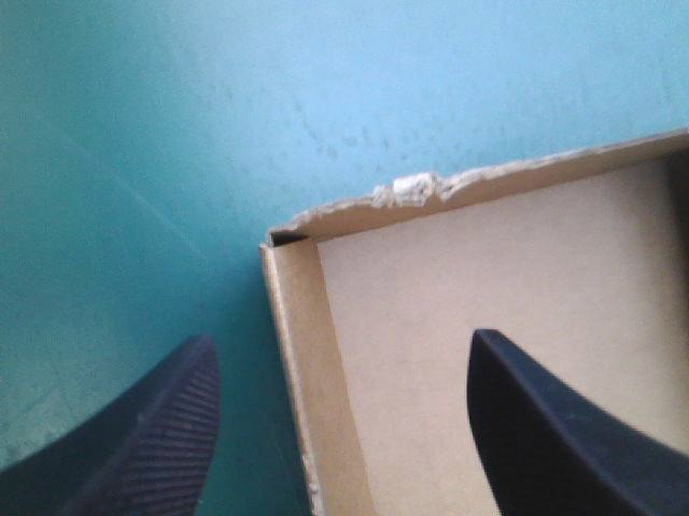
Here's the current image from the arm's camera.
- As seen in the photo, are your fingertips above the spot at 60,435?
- yes
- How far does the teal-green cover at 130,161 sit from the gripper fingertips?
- 181 mm
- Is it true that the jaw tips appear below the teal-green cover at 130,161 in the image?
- yes
